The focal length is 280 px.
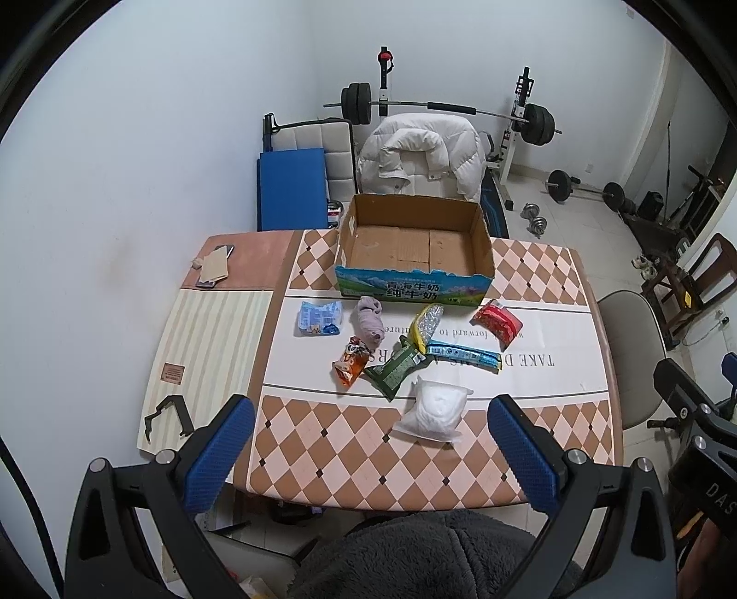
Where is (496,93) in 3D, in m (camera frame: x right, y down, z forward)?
(1.000, -1.745, 1.570)

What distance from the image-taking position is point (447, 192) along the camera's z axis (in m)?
1.294

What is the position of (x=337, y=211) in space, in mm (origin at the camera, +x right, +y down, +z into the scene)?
(-159, -479, 1272)

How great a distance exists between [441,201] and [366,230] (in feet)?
0.746

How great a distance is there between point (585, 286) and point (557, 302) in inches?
5.78

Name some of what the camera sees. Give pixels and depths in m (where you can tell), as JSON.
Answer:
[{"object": "white pouch", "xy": [435, 410], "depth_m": 0.481}, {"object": "yellow-silver packet", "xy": [425, 323], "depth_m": 0.599}, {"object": "rolled grey sock", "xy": [371, 320], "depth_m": 0.601}, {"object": "light blue packet", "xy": [318, 316], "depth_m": 0.619}, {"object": "long blue packet", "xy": [463, 354], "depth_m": 0.573}, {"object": "grey chair", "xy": [630, 350]}]

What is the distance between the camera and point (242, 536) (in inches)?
31.93

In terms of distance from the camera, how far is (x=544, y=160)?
6.583 ft

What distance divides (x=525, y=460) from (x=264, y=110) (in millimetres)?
1475

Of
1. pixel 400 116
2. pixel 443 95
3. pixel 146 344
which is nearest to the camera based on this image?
pixel 146 344

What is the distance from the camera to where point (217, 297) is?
69.1 centimetres

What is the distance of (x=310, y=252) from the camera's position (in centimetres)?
76.4

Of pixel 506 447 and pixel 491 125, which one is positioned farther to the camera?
pixel 491 125

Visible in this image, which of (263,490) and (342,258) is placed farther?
(342,258)

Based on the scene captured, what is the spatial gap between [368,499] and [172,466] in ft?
1.621

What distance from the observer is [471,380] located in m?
0.562

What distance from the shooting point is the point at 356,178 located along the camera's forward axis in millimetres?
1261

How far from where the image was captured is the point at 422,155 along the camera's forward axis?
1.140 m
